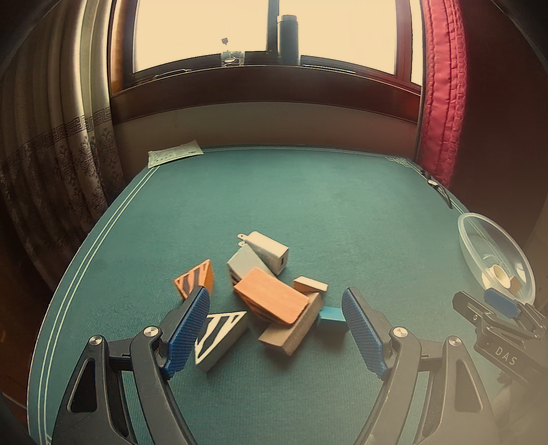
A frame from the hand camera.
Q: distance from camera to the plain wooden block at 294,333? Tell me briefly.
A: Maybe 146 mm.
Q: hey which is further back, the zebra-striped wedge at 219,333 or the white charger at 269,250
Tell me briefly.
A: That's the white charger.
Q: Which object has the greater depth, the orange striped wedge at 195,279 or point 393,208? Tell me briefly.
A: Point 393,208 is the more distant one.
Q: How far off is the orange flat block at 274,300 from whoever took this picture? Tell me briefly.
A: About 164 mm from the camera.
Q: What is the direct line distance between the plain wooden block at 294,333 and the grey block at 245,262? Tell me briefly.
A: Close to 77 mm.
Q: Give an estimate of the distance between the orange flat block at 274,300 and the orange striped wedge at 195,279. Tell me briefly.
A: Close to 71 mm.
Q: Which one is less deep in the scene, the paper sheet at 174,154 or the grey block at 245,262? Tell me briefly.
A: The grey block, it seems.
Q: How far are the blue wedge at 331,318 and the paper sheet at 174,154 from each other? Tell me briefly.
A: approx 517 mm
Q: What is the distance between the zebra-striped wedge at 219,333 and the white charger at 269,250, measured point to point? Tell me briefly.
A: Around 95 mm.
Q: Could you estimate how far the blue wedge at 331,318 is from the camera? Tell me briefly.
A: It's 153 mm away.
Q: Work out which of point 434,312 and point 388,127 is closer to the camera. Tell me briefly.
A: Should be point 434,312.
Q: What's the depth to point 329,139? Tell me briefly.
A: About 587 mm.
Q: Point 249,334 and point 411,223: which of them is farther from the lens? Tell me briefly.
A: Looks like point 411,223.
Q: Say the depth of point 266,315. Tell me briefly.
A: 163 mm or so.
